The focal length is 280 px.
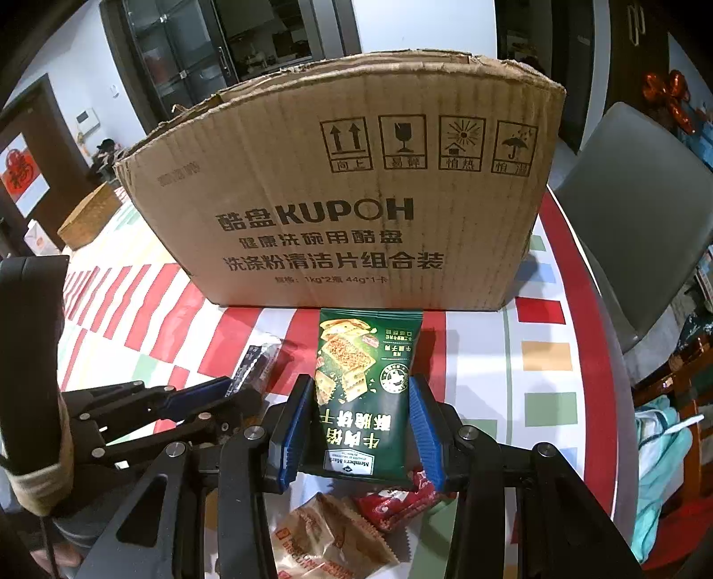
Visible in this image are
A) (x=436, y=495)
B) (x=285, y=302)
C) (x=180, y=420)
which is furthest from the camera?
(x=285, y=302)

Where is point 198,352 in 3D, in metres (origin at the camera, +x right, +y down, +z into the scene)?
(-0.133, 0.038, 0.196)

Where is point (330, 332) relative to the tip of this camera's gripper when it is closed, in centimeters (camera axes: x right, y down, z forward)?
(-1.5, -2.4, 0.0)

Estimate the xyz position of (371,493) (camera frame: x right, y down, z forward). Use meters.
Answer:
(0.006, 0.103, 0.127)

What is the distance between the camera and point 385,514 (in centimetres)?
10.5

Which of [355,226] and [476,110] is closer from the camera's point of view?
[476,110]

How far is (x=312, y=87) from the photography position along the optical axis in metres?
0.071

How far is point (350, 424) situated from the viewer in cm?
10.9

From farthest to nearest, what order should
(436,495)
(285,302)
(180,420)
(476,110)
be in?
(285,302) > (180,420) > (436,495) > (476,110)

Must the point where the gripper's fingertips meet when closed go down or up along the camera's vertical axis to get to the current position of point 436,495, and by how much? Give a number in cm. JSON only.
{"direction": "down", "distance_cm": 5.7}

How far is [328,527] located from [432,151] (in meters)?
0.158

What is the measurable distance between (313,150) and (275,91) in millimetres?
29

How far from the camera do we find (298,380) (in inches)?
4.43

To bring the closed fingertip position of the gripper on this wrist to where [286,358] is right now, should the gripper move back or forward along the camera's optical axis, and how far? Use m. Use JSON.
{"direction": "forward", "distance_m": 0.054}

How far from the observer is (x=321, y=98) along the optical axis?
0.243 feet

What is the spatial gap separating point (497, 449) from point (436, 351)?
10.3 centimetres

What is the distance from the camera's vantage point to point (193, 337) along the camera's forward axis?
0.675 feet

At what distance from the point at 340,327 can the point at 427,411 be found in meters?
0.059

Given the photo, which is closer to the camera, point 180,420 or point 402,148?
point 402,148

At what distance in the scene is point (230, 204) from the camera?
4.71 inches

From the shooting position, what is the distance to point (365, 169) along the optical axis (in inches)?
3.89

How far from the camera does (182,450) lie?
6.3 cm

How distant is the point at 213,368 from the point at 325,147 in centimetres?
17.5

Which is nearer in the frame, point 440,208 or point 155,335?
point 440,208

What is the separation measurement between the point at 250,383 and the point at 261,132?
0.454ft

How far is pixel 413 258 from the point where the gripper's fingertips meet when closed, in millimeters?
68

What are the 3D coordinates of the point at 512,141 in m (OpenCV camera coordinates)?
(0.056, -0.060, 0.076)
